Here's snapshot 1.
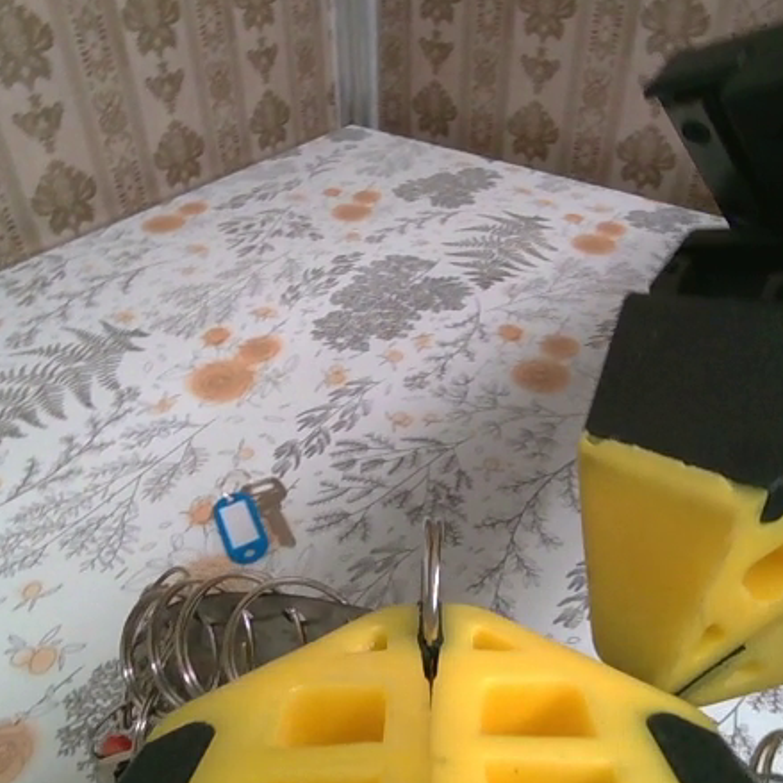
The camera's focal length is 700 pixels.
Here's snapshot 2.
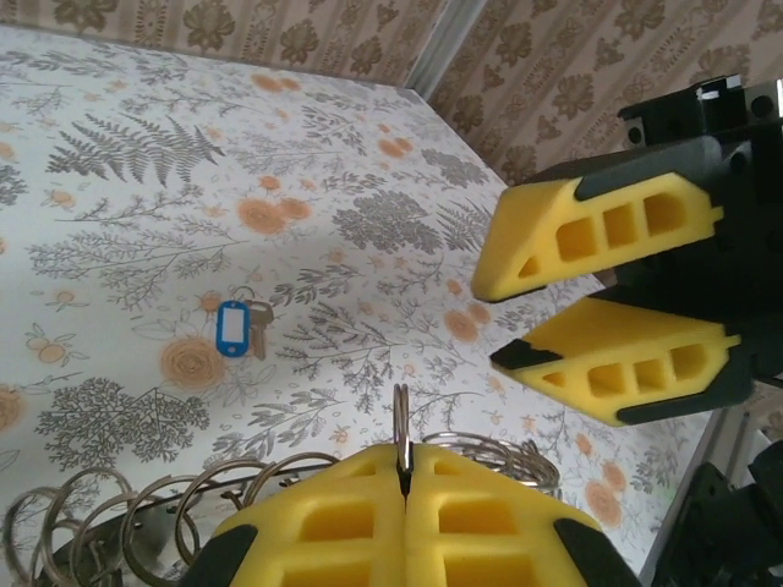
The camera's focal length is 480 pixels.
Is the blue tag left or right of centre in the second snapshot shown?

left

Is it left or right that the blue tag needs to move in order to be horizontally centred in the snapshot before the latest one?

right

